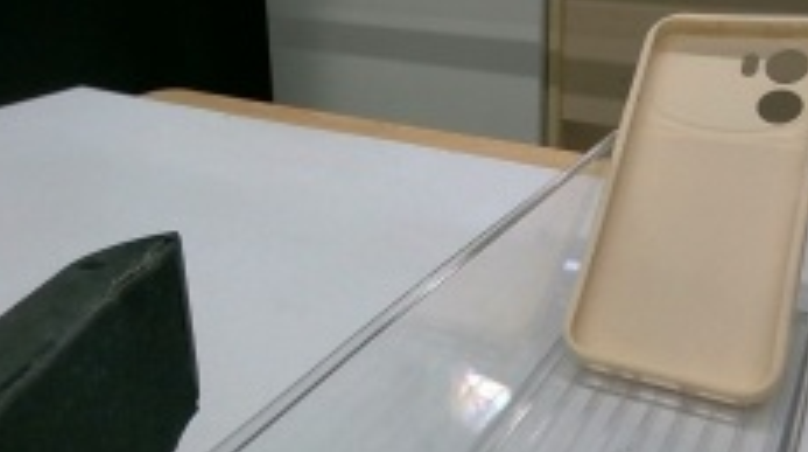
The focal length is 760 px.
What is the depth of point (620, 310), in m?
0.289
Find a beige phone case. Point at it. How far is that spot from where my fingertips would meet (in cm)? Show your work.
Where the fingertips would meet: pixel (537, 256), depth ≈ 11.2 cm
Beige phone case: pixel (687, 289), depth ≈ 28.5 cm
Forward = object depth − fingertip depth = 28.5 − 11.2 = 17.3 cm
Right of the fingertips ≈ 7.0 cm
Down from the fingertips ≈ 2.2 cm
Straight-line distance = √(forward² + right² + down²) = √(17.3² + 7.0² + 2.2²) = 18.8 cm
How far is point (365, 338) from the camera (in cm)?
18.3
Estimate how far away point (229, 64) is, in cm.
164.0
